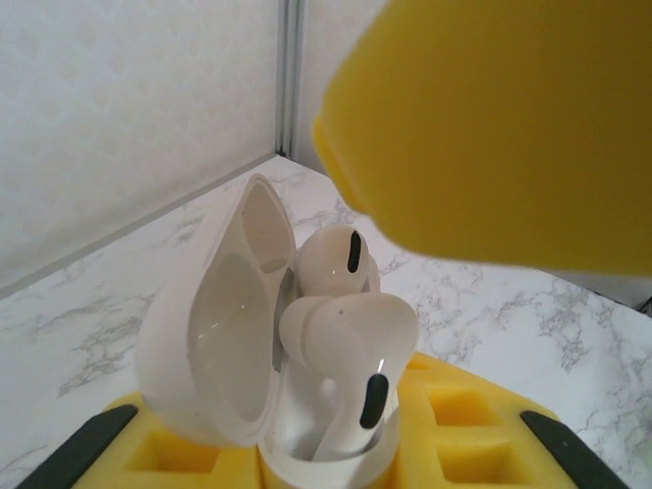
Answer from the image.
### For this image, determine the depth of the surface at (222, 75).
about 26.2 in

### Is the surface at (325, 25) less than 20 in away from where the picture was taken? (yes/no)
no

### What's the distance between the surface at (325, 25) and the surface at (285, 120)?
about 8.0 in

